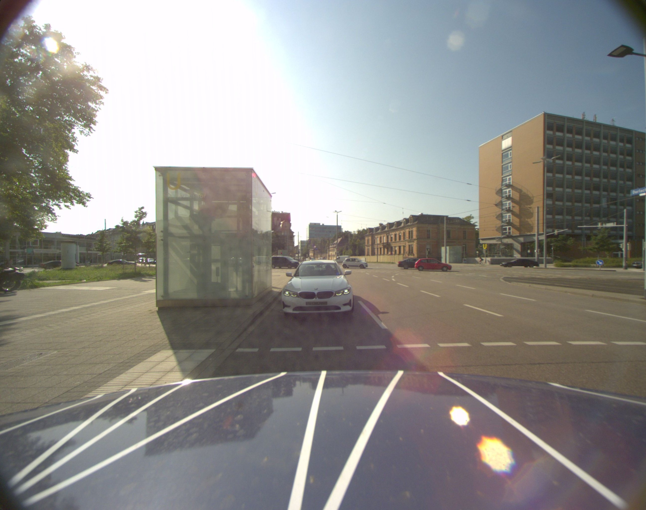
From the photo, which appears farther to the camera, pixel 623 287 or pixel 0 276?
pixel 623 287

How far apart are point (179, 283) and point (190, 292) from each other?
0.44 m

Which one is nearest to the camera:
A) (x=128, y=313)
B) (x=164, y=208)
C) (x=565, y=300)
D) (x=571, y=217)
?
(x=164, y=208)

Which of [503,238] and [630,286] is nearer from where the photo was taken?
[630,286]

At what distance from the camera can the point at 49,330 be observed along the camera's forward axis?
17.8ft

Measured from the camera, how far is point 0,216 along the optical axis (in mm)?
10663

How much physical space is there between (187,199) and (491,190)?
87790 millimetres

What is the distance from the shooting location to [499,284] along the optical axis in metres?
13.8

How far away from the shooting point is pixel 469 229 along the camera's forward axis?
67094 mm

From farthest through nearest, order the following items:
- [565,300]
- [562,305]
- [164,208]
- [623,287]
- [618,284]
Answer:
[618,284], [623,287], [565,300], [562,305], [164,208]

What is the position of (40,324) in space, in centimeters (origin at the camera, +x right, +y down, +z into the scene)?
(-729, 172, 584)

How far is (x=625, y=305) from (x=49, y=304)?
19779mm

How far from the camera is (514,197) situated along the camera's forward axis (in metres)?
64.5

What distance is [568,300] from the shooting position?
8555mm

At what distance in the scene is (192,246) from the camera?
21.8 ft

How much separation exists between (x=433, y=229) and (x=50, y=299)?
69800 mm

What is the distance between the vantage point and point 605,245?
4649 centimetres

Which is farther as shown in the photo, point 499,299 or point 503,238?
point 503,238

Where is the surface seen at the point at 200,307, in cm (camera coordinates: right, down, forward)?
(-363, 146, 666)

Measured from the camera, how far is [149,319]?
625 cm

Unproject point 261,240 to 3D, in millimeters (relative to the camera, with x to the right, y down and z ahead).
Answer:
(-2356, -626, 8540)

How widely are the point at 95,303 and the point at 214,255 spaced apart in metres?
5.74

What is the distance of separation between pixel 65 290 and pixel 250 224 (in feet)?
36.6
